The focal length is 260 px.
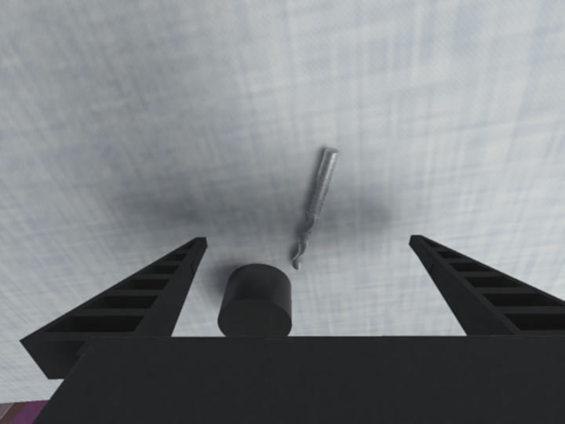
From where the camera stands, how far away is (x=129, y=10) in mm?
93

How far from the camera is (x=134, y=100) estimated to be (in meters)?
0.109

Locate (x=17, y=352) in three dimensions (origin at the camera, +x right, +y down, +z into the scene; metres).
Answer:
(-0.216, 0.115, 0.208)

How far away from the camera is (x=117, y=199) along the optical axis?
13.3 centimetres

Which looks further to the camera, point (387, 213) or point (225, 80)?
point (387, 213)

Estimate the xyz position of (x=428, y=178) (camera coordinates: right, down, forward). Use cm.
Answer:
(7.1, -1.6, 12.4)

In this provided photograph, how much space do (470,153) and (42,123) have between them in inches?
7.66

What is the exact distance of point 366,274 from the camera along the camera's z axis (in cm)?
15.7

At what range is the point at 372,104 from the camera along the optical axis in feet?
0.354

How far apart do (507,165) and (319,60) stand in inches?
3.97

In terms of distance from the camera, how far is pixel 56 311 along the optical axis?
7.09 inches

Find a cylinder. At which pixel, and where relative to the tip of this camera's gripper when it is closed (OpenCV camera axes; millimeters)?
[256,302], offset (-26, 33, 7)

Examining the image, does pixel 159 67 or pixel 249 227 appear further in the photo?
pixel 249 227

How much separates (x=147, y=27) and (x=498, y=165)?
0.531 ft

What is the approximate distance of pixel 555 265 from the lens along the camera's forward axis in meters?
0.151

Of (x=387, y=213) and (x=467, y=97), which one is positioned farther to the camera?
(x=387, y=213)

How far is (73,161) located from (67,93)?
0.031 meters

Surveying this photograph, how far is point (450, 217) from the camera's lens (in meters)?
0.135
